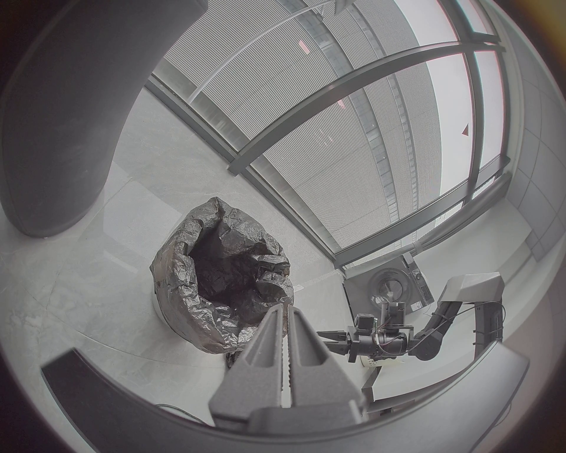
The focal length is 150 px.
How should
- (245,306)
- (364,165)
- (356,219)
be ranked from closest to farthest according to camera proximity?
(245,306)
(364,165)
(356,219)

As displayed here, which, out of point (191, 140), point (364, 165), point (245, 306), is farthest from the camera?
point (364, 165)

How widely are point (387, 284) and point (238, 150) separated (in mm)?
1660

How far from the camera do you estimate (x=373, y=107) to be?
622 millimetres

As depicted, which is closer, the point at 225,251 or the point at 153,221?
the point at 225,251

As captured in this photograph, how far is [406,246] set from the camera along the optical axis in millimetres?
1379

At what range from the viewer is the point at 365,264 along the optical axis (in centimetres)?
157.7

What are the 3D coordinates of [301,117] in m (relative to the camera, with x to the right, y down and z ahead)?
(0.078, -0.492, 0.592)

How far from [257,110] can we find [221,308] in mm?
823

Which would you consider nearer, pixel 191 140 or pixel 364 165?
pixel 191 140

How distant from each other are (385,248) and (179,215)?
174.5cm

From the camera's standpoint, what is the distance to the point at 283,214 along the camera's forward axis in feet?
3.38

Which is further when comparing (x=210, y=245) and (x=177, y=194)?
(x=177, y=194)

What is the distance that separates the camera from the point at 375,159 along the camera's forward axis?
85.0cm

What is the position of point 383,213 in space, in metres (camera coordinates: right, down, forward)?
(0.878, -0.124, 1.200)

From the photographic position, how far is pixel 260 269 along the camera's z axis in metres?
0.26

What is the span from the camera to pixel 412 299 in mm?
1017

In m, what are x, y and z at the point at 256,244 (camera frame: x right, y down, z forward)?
(-0.045, 0.029, 0.247)

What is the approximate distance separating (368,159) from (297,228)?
2.254 ft

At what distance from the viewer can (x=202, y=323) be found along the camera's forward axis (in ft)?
0.42

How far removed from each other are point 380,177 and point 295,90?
79.2 cm

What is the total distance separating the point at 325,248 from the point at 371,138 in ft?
3.20

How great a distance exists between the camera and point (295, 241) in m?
1.01
